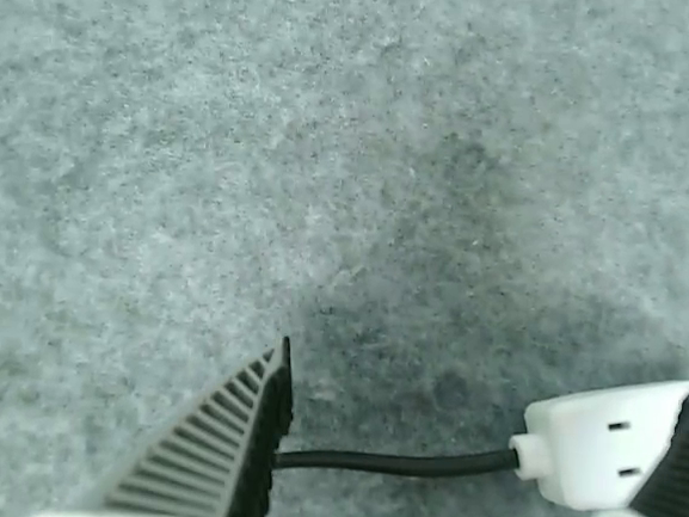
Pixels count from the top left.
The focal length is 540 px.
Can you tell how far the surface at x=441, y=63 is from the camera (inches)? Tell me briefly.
Close to 7.5 inches.
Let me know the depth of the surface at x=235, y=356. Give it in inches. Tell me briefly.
About 6.3 inches from the camera.
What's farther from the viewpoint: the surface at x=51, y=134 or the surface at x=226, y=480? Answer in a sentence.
I think the surface at x=51, y=134.
